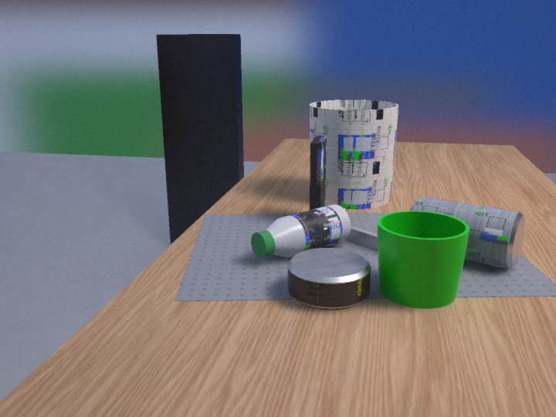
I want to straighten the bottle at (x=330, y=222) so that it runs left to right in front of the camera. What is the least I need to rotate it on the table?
about 38 deg

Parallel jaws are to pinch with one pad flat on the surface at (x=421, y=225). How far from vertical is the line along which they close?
about 87 deg

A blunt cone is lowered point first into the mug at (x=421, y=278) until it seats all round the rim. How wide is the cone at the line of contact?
about 0.082 meters

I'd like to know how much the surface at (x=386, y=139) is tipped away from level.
about 88 deg

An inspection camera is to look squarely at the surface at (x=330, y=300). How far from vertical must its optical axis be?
about 90 deg

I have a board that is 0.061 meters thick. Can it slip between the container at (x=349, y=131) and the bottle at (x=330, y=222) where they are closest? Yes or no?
yes

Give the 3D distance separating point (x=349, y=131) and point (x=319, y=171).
about 0.103 meters

